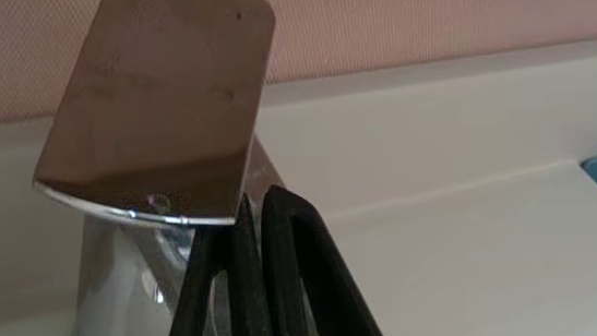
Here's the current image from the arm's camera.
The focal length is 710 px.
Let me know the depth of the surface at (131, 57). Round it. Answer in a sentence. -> Measured from the camera, the surface at (131, 57) is 0.14 meters away.
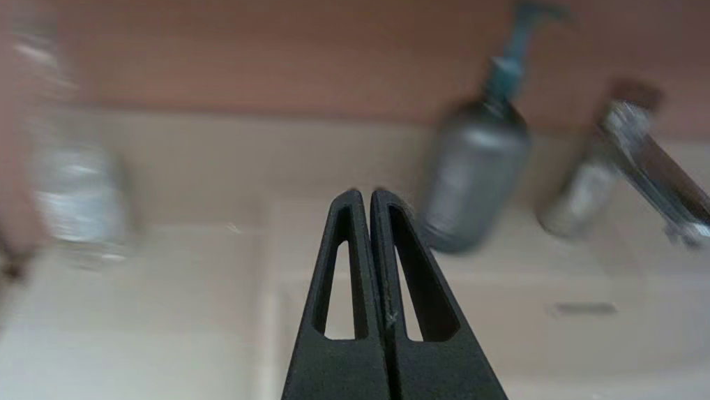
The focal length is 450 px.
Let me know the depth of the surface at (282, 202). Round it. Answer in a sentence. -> Measured from the camera, the surface at (282, 202) is 0.46 meters away.
